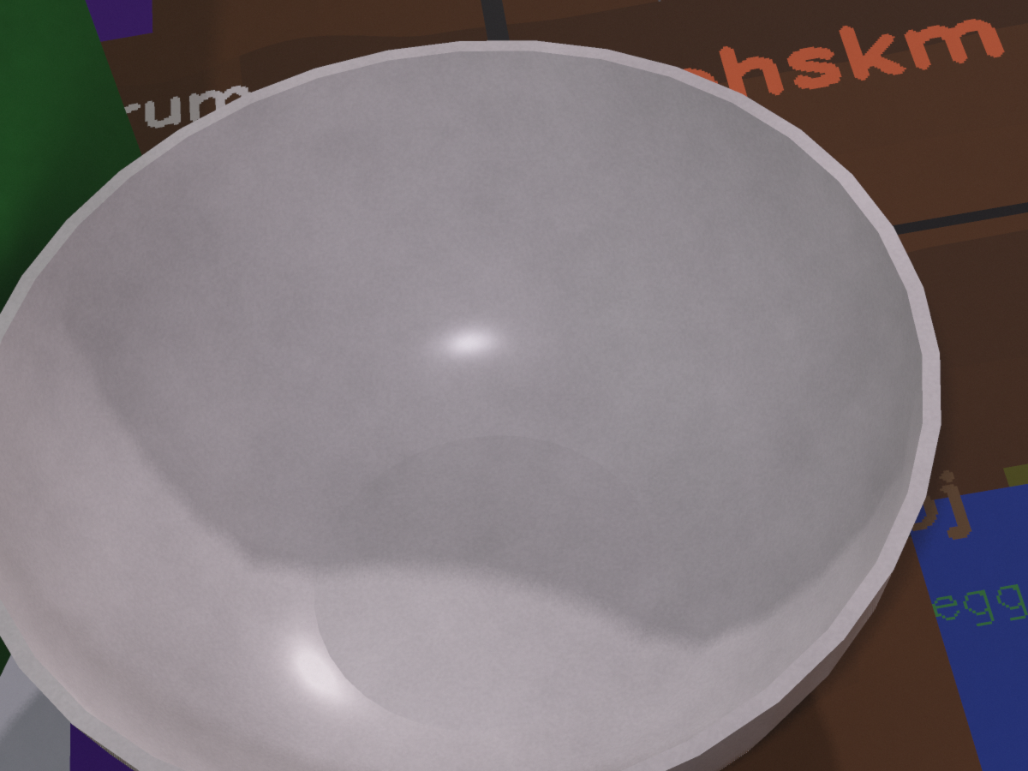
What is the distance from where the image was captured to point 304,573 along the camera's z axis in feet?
1.345

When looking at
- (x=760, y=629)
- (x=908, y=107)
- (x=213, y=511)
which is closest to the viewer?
(x=760, y=629)

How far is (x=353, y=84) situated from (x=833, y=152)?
0.405ft

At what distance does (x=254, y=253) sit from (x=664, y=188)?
3.36 inches

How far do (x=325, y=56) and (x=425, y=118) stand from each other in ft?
0.338

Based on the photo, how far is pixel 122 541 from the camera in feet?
1.284

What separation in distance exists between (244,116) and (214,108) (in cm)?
10.3

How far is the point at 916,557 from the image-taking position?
0.402 m

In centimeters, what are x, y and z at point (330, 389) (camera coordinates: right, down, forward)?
(-3.9, 0.1, 42.8)

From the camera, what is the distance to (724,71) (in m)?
0.492

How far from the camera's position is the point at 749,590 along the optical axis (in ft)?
1.268

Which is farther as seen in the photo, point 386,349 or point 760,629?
point 386,349

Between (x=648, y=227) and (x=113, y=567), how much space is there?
12.7cm

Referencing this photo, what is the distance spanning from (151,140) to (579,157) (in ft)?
0.437

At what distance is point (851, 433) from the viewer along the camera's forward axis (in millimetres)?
377

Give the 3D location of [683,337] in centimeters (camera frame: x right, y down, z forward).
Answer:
(3.5, -1.0, 41.6)

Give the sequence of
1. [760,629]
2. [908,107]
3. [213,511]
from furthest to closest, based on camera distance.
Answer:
[908,107] > [213,511] > [760,629]

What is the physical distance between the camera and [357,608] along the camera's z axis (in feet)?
1.326

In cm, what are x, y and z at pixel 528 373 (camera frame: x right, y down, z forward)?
(0.3, -0.3, 43.1)

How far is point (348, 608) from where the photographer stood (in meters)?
0.404

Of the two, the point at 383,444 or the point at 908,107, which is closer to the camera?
the point at 383,444

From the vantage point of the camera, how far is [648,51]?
499 mm

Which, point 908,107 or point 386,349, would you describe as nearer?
point 386,349
